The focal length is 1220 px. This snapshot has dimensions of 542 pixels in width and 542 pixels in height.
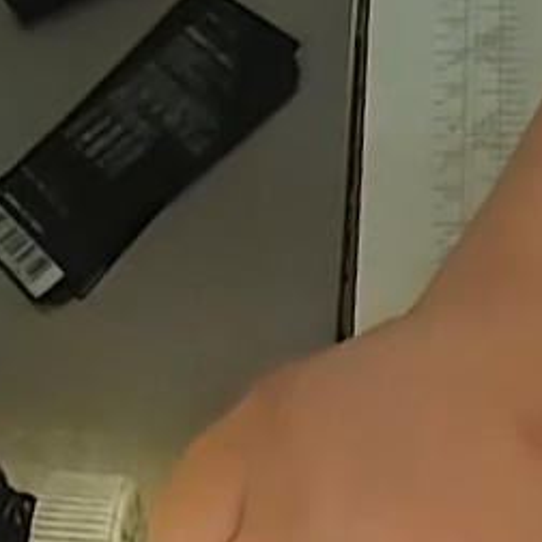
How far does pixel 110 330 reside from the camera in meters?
0.307

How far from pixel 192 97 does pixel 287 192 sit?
0.037 m

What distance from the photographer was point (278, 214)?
313 millimetres

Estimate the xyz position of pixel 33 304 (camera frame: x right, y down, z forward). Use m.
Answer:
(-0.060, 0.008, 0.308)

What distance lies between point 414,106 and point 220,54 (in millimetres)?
53

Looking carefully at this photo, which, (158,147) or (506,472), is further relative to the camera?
(158,147)

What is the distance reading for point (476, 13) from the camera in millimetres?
328

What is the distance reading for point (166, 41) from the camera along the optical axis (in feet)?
1.082

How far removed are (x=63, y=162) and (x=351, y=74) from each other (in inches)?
3.14

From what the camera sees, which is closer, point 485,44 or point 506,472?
point 506,472

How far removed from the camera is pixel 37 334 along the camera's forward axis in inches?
12.10

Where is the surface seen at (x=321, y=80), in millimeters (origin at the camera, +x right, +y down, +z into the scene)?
(13, -50, 325)

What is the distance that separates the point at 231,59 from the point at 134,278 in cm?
6.5

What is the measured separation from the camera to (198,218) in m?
0.312

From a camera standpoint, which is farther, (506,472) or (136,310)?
(136,310)

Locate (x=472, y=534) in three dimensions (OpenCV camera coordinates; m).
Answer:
(0.034, 0.045, 0.208)

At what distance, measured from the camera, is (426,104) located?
323 mm

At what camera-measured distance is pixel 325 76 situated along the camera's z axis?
0.325 m

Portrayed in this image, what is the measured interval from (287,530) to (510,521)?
0.039 metres

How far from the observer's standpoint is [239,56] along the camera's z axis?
326 mm

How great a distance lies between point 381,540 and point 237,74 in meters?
0.157
